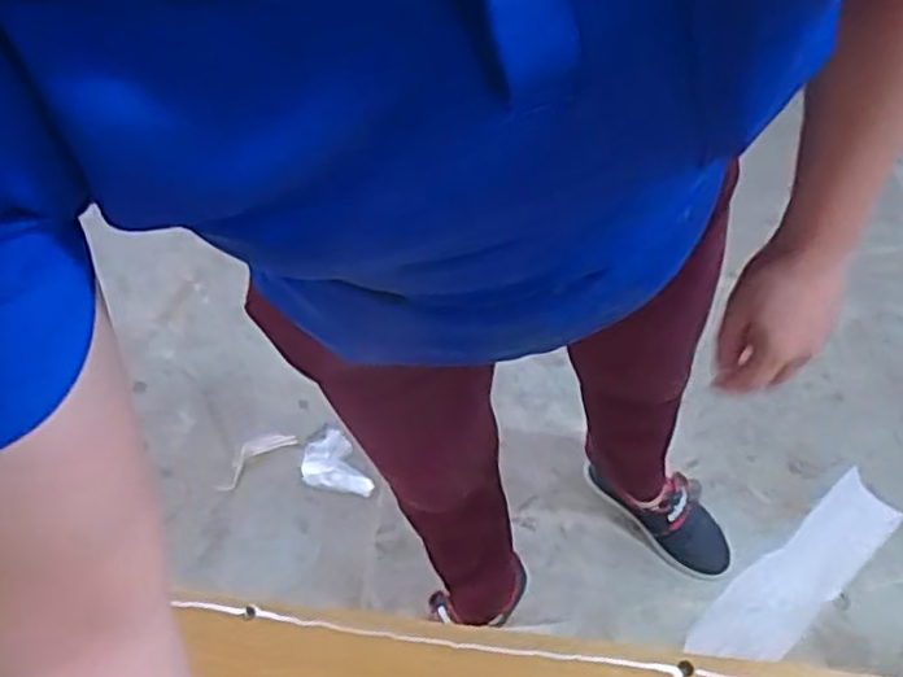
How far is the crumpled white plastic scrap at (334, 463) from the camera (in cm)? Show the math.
Edge pixels: (302, 479), (371, 479)
Physical size ≈ 11.6 cm
Size in the image = 371 - 302 = 69 px
Focal length ≈ 830 px
Distance from the camera = focal length * physical size / size in the image = 830 * 11.6 / 69 = 139.5 cm
